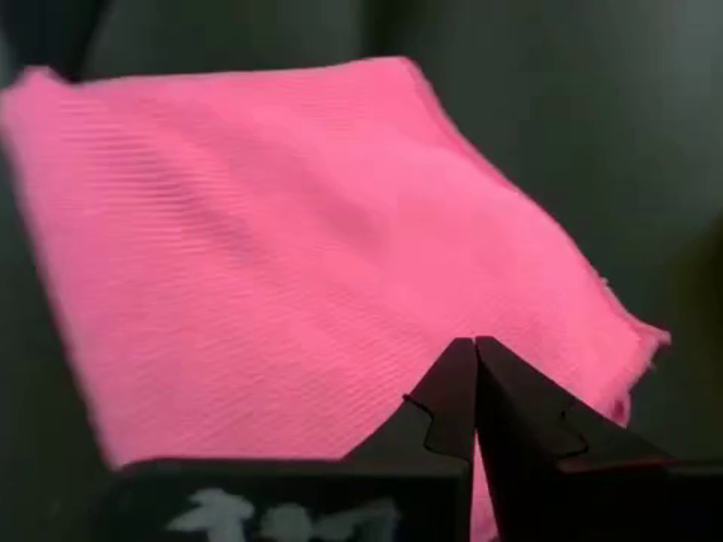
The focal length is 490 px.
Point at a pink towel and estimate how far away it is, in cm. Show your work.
Location: (282, 234)
Edges: (41, 269), (574, 247)
Span in the image = √((574 - 41)² + (269 - 247)²) = 533 px
Actual span ≈ 17.0 cm
Distance from the camera = focal length × actual span / span in the image = 490 × 17.0 / 533 = 15.6 cm
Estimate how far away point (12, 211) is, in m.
0.16
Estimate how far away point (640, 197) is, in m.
0.20
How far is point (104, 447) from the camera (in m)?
0.13
